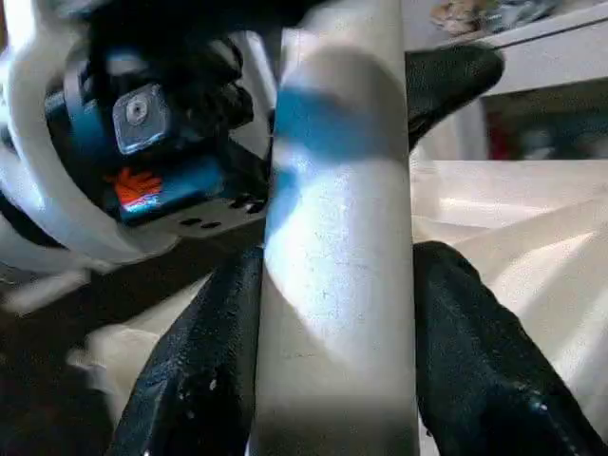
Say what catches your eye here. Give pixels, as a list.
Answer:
- upright white leg (337, 238)

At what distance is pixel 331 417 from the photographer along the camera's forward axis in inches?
3.22
